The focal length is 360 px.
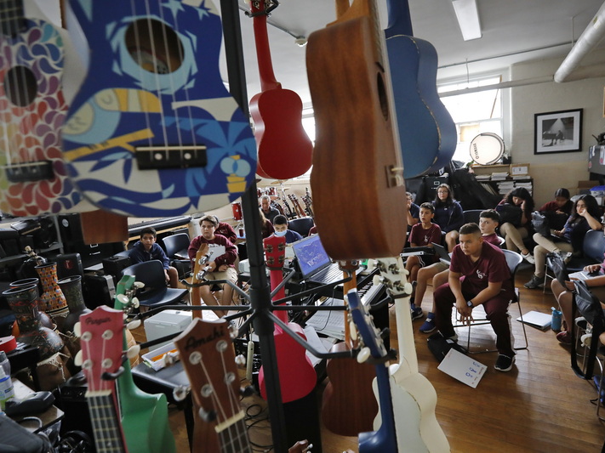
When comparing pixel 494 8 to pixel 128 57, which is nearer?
pixel 128 57

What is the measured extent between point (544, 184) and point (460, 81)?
2685 mm

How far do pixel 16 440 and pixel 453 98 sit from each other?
815cm

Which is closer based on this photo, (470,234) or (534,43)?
(470,234)

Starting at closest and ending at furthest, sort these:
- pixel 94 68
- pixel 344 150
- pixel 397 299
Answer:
pixel 94 68 < pixel 344 150 < pixel 397 299

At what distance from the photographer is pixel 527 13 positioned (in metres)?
4.04

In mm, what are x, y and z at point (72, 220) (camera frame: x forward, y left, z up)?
(4535, 2855, 73)

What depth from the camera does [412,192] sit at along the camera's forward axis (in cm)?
679

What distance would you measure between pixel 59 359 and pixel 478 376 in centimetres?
293

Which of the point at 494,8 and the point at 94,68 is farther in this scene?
the point at 494,8

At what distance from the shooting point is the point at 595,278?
2705 mm

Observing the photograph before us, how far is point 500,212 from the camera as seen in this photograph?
4.99m

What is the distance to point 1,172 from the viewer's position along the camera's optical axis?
486mm

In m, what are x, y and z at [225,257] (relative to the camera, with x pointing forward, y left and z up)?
(4.00, 0.86, -0.35)

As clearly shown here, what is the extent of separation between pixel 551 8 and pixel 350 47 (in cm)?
486

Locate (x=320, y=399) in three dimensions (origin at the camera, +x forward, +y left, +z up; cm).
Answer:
(252, -13, -123)

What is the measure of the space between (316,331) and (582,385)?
1962mm

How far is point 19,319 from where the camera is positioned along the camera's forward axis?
6.60 feet

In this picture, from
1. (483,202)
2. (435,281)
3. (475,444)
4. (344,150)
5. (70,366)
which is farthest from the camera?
(483,202)

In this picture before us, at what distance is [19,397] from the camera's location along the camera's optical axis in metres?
1.65

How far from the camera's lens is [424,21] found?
4.13 m

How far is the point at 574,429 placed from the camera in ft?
6.85

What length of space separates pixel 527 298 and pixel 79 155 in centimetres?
464
